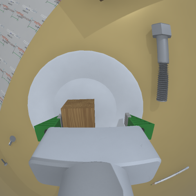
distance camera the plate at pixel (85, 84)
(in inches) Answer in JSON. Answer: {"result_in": 7.3}
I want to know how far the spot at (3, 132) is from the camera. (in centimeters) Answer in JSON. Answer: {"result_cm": 21.0}
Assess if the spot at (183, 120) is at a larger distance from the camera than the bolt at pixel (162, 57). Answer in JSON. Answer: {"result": true}
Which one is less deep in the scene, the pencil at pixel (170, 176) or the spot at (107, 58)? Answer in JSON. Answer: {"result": "spot at (107, 58)"}
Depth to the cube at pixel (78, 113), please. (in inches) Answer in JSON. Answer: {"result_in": 5.9}
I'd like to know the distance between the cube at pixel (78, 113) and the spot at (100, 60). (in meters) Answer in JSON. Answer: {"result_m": 0.079}
